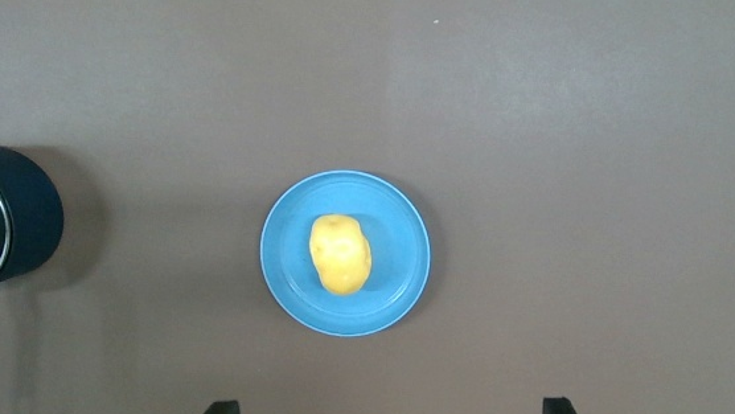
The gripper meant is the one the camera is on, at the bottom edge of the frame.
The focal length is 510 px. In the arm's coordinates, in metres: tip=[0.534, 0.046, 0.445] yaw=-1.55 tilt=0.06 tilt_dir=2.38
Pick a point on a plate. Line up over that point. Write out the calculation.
Plate: at (362, 196)
Where the gripper would land: (430, 211)
Error right in the picture ≈ -0.078 m
Error up in the picture ≈ 0.019 m
Picture right, in the arm's axes = (cos(yaw), sin(yaw)) = (cos(-1.55), sin(-1.55)) = (0.021, -1.000)
Picture up, in the arm's axes = (-sin(yaw), cos(yaw)) = (1.000, 0.021)
Move = error right · picture right + error up · picture up = -0.078 · (0.021, -1.000) + 0.019 · (1.000, 0.021) = (0.017, 0.078) m
New position = tip + move = (0.534, 0.046) + (0.017, 0.078) = (0.551, 0.124) m
Distance to move = √(0.017² + 0.078²) = 0.080 m
Already lined up (within 0.02 m)? 0.080 ≥ 0.02, so no
